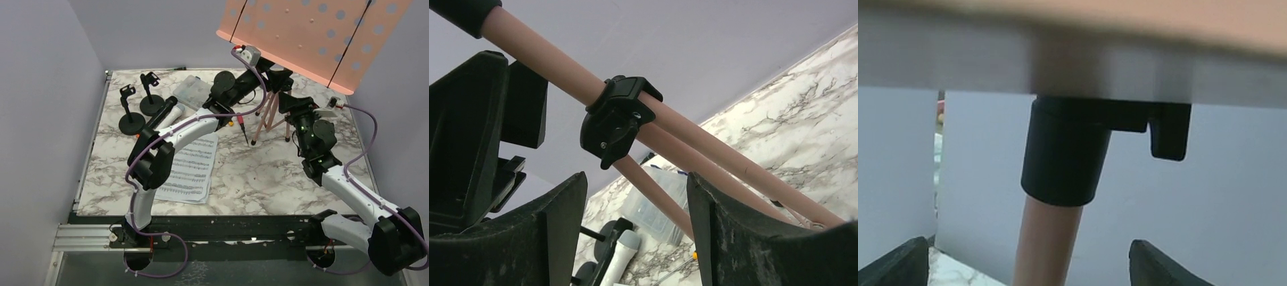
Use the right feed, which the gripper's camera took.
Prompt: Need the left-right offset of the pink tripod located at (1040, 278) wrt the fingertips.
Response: 4 mm right.

